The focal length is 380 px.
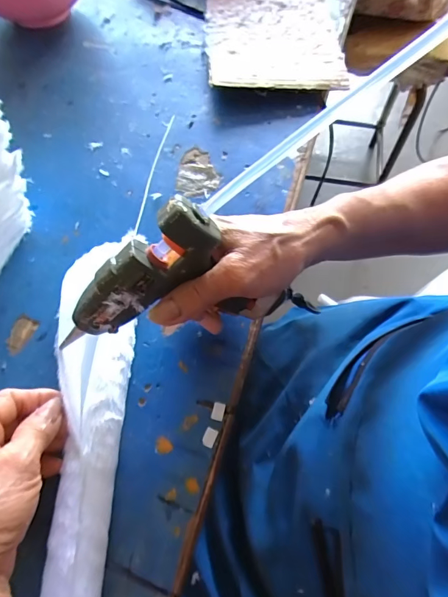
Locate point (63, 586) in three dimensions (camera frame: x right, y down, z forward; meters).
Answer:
(-0.090, 0.161, 0.204)

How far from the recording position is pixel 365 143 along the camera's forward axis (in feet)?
4.185

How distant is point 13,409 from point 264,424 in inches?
9.30

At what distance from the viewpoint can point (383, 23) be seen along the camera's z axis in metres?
0.780

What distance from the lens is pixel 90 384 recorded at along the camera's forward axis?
0.256m

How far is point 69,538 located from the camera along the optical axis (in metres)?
0.215

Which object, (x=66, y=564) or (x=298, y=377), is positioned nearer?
(x=66, y=564)

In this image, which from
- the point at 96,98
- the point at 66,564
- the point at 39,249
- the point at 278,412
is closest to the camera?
the point at 66,564

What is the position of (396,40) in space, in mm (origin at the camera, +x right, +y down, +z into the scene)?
(344, -516, 789)

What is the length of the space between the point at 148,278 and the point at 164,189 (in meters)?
0.165

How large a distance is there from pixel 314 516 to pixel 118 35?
1.810ft

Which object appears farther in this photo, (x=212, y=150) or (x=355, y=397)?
(x=212, y=150)

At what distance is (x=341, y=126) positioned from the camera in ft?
4.069

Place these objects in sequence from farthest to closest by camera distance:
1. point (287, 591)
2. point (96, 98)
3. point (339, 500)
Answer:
point (96, 98)
point (287, 591)
point (339, 500)

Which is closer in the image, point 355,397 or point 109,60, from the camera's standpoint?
point 355,397

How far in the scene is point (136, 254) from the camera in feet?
0.710

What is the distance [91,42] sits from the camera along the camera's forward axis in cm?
46.3

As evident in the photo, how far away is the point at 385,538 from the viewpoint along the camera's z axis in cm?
20.4

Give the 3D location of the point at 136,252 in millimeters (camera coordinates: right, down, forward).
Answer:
(-51, -26, 217)

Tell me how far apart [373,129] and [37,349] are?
4.151ft

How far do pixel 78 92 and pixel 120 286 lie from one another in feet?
1.029

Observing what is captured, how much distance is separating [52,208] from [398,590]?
0.378 meters

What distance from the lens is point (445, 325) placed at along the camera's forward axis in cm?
27.4
